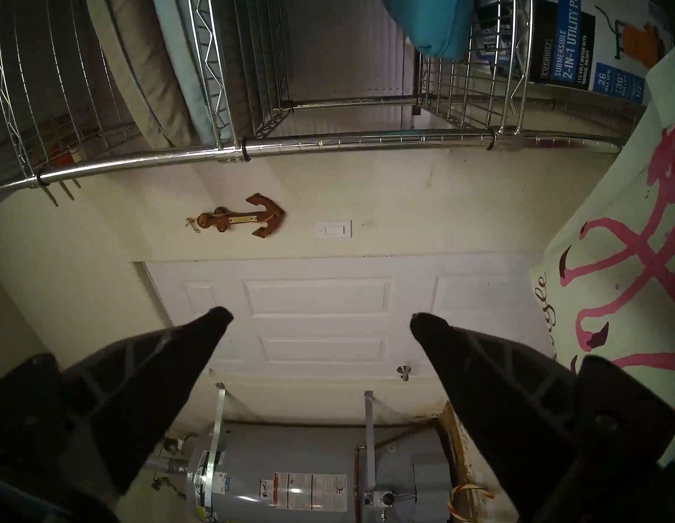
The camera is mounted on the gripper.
Question: What's the camera's distance to the anchor-shaped wall ornament at (x=241, y=217), in cm? Round it.
Answer: Around 95 cm.

Question: So how far away from us is the point at (x=505, y=280) in this picture, in cm? Round it.
Answer: Depth: 116 cm.

Question: What depth would a depth sensor at the camera report for the white panelled door at (x=319, y=304), in cm? Round it.
Answer: The white panelled door at (x=319, y=304) sits about 126 cm away.

Question: Which sits in front relative to the camera, the point at (x=476, y=492) or the point at (x=402, y=230)?
Answer: The point at (x=402, y=230) is the nearer one.

